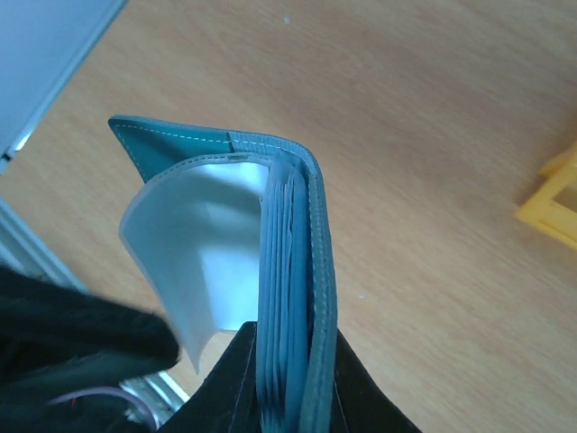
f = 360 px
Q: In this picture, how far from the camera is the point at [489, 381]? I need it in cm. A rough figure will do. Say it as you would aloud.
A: Thirty-two centimetres.
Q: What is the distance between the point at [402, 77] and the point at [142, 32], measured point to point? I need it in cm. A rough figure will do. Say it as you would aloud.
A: Thirty-two centimetres.
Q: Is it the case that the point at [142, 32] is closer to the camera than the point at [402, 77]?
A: Nope.
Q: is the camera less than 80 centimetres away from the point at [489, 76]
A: Yep.
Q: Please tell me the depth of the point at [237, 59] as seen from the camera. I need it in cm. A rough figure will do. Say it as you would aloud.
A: Forty-one centimetres.
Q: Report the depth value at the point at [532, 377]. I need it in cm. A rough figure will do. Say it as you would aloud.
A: Thirty-one centimetres.
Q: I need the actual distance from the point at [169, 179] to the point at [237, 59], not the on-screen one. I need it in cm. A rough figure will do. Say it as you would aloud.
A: Thirty-three centimetres.
